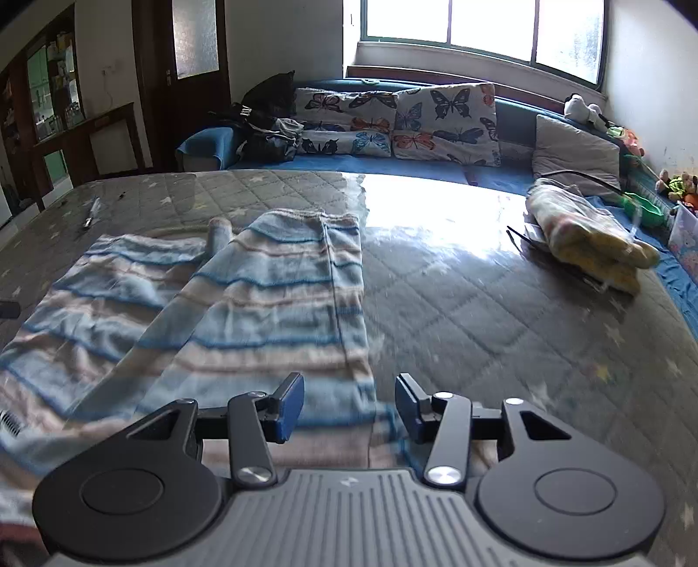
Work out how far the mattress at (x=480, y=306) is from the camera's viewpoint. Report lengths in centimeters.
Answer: 26.8
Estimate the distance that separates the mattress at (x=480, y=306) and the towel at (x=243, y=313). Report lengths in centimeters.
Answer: 20.3
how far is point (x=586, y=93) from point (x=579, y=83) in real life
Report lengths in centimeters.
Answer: 11.7
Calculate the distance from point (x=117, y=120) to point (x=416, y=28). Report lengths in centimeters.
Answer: 258.6
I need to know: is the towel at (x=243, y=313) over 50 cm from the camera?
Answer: no
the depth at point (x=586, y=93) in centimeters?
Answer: 170.2
